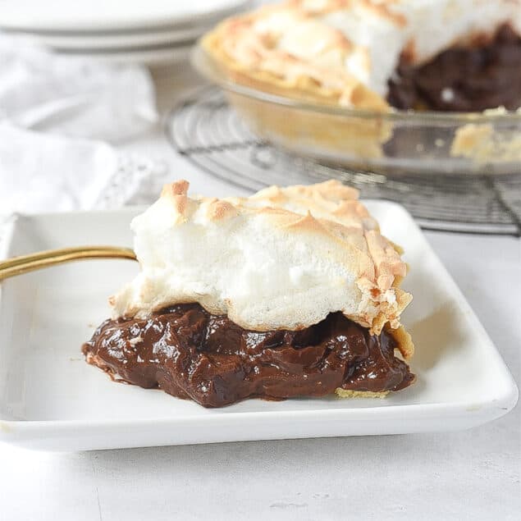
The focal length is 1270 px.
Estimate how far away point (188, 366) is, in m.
0.437
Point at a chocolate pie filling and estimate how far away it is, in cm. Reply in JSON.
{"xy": [244, 358], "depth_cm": 44.2}
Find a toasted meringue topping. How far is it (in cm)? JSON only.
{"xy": [266, 259], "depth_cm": 44.4}
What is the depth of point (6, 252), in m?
0.505
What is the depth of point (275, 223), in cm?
45.1
